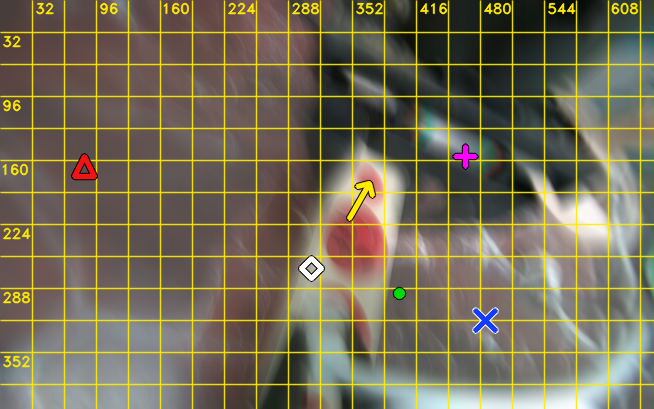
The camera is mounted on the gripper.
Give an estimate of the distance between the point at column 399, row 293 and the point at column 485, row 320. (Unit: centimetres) 8.8
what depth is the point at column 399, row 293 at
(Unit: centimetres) 16.9
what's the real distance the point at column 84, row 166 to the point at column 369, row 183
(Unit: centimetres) 15.5
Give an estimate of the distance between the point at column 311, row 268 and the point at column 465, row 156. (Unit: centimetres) 8.2
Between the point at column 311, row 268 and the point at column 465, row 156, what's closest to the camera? point at column 465, row 156
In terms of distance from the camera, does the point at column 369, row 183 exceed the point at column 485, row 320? nope
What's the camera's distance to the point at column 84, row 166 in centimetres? 12.0
